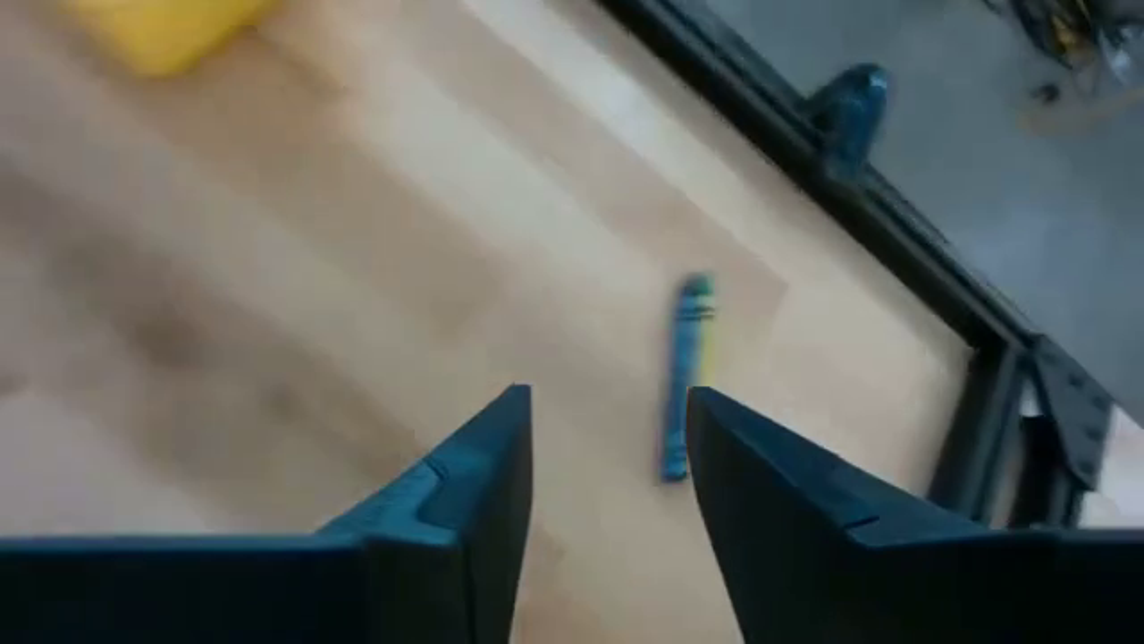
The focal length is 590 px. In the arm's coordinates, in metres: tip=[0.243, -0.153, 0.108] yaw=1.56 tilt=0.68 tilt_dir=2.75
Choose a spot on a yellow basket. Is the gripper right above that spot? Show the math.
Yellow basket: at (161, 34)
Where the gripper would land: (498, 447)
Offset right in the image ≈ -0.121 m
Offset up in the image ≈ 0.126 m
Image right, in the arm's axes = (cos(yaw), sin(yaw)) = (cos(1.56), sin(1.56)) = (0.011, 1.000)
Image up, in the arm's axes = (-sin(yaw), cos(yaw)) = (-1.000, 0.011)
Move = offset right × image right + offset up × image up = -0.121 × (0.011, 1.000) + 0.126 × (-1.000, 0.011) = (-0.127, -0.120) m
New position = tip + move = (0.243, -0.153) + (-0.127, -0.120) = (0.116, -0.273) m
Distance to move = √((-0.127)² + (-0.120)²) = 0.175 m
Lined up (within 0.02 m)? 0.175 ≥ 0.02, so no
